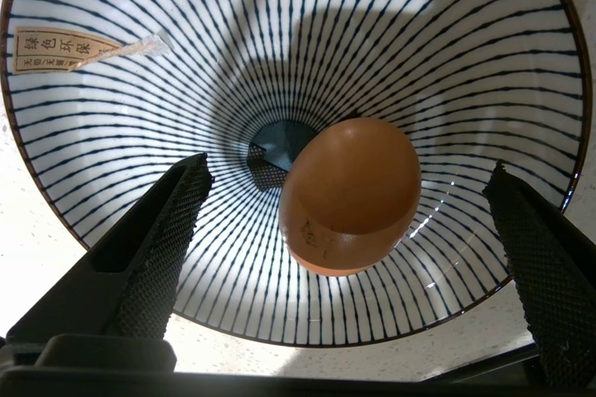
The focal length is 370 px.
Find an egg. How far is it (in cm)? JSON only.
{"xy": [349, 195], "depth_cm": 10.3}
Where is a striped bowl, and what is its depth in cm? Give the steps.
Location: (119, 101)
Edges: (28, 167), (582, 167)
Apparent span = 582 - 28 = 554 px
Actual span ≈ 17.9 cm
Distance = focal length * actual span / apparent span = 370 * 17.9 / 554 = 12.0 cm
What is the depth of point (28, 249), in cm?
20.1
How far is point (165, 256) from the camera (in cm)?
9.1
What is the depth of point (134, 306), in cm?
7.5
